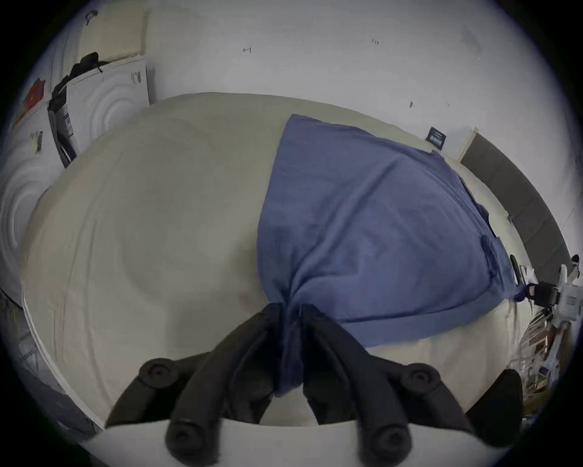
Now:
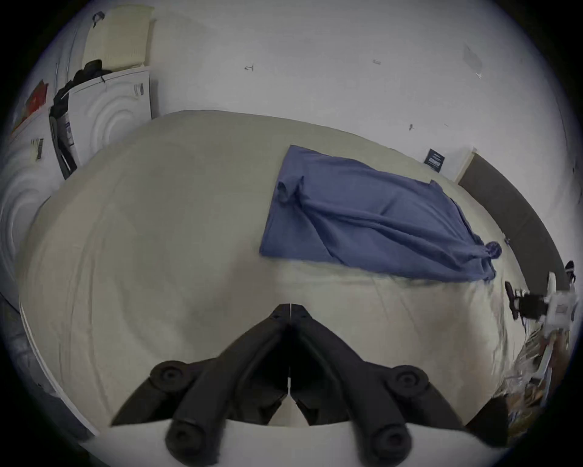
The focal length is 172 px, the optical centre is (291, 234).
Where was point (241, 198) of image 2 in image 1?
[246, 155]
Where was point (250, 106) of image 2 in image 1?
[248, 87]
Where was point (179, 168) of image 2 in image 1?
[182, 137]
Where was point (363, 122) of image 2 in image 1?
[363, 99]
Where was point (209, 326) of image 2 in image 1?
[212, 268]
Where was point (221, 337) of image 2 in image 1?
[226, 279]
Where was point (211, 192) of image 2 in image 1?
[215, 152]
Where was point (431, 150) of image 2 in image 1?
[432, 128]
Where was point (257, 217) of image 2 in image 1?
[263, 169]
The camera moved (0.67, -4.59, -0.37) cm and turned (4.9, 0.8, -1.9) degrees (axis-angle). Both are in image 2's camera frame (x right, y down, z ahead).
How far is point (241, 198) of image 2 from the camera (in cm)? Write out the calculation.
Same point in image 1: (246, 155)
Lens distortion: too large to triangulate
Estimated depth ≈ 24.6 cm
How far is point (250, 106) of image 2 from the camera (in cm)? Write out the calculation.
Same point in image 1: (248, 87)
Lens distortion: too large to triangulate
Estimated depth ≈ 76.6 cm
